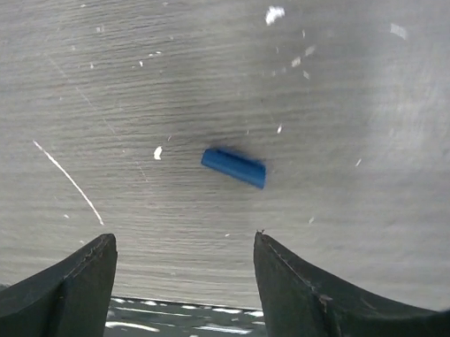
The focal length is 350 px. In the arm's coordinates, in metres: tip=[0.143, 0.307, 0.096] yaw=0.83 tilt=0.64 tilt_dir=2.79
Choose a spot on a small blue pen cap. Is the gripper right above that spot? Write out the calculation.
Small blue pen cap: pixel (224, 160)
Going straight down, the gripper lands at: (220, 190)
Error right in the image ≈ 0.002 m
Error up in the image ≈ 0.021 m
Image right, in the arm's axes = (cos(yaw), sin(yaw)) = (cos(0.83), sin(0.83)) = (0.675, 0.738)
Image up, in the arm's axes = (-sin(yaw), cos(yaw)) = (-0.738, 0.675)
Move = error right × image right + error up × image up = 0.002 × (0.675, 0.738) + 0.021 × (-0.738, 0.675) = (-0.014, 0.016) m
Target = tip + move = (0.143, 0.307) + (-0.014, 0.016) = (0.129, 0.323) m
Distance to move = √((-0.014)² + 0.016²) = 0.021 m
Lined up (within 0.02 m)? 0.021 ≥ 0.02, so no
